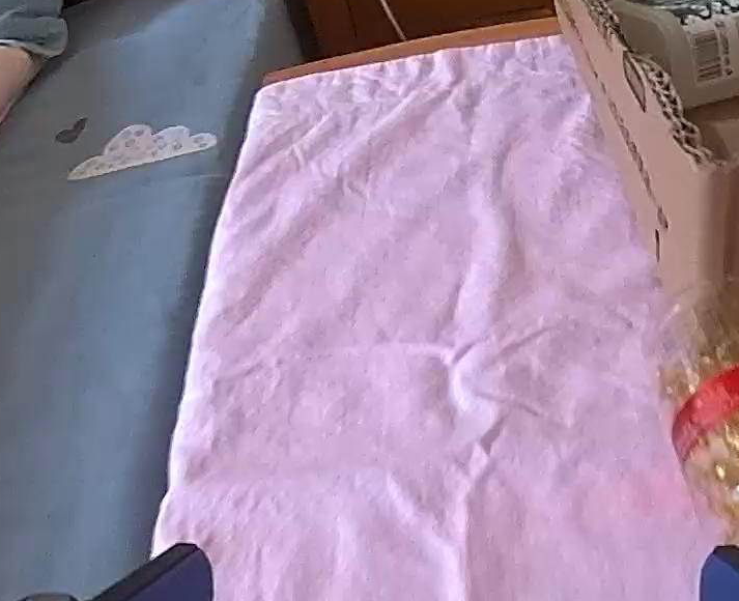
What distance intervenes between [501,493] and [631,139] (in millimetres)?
131

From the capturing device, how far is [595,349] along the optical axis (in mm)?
240

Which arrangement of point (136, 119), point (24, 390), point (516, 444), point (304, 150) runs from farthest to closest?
point (136, 119) > point (24, 390) > point (304, 150) > point (516, 444)

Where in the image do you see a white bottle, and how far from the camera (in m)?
(734, 31), 0.265 m

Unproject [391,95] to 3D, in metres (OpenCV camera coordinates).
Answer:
(0.010, -0.106, 0.393)

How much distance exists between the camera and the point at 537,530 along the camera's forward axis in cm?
20.1

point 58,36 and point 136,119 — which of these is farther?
point 58,36

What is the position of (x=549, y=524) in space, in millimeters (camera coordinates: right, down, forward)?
(49, 61, 201)

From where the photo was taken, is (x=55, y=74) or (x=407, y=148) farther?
(x=55, y=74)

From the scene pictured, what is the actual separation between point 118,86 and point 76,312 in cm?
33.8

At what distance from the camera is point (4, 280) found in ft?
1.72

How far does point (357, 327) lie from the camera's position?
0.903 feet

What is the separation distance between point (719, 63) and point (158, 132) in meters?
0.48

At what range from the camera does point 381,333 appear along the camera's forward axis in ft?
0.88

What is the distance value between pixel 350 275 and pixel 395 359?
0.05 metres

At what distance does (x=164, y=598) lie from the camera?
11.7 centimetres

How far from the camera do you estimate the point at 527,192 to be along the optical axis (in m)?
0.31

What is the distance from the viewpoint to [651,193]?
237 millimetres
